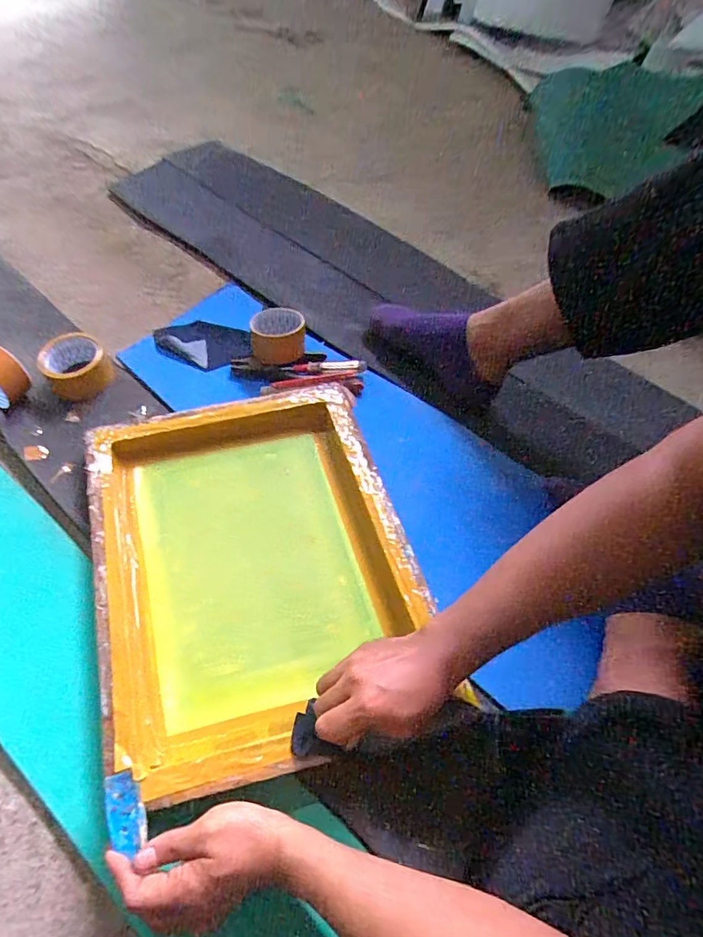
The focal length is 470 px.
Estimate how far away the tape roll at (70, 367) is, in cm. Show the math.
Opposite edges: (37, 367), (112, 367)
True size ~ 11.3 cm
Size in the image = 112 - 37 = 75 px
Distance = focal length * true size / size in the image = 470 * 11.3 / 75 = 70.8 cm
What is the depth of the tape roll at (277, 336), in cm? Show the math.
Opposite edges: (278, 307), (278, 366)
True size ~ 9.3 cm
Size in the image = 366 - 307 = 59 px
Distance = focal length * true size / size in the image = 470 * 9.3 / 59 = 74.1 cm
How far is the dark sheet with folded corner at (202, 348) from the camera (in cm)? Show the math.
Opposite edges: (152, 334), (250, 356)
True size ~ 16.0 cm
Size in the image = sqrt((250 - 152)**2 + (356 - 334)**2) = 100 px
Distance = focal length * true size / size in the image = 470 * 16.0 / 100 = 75.2 cm
